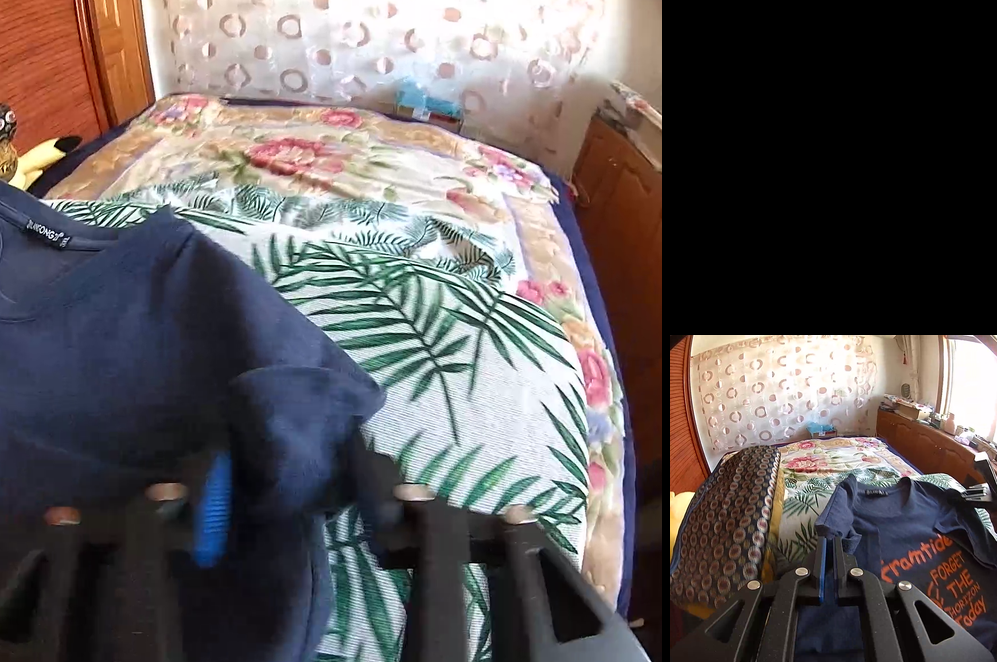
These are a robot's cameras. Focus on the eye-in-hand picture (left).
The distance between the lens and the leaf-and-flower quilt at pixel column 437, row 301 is 17.4 centimetres.
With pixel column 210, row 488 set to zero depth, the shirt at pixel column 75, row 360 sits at 6.1 centimetres.
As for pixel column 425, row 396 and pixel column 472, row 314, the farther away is pixel column 472, row 314.
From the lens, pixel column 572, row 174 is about 145.0 centimetres away.
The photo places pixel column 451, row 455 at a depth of 12.6 centimetres.
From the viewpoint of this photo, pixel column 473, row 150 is 96.4 centimetres away.
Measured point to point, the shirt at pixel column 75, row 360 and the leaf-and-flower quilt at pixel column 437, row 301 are 18.2 centimetres apart.
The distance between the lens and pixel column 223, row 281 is 15.3 centimetres.
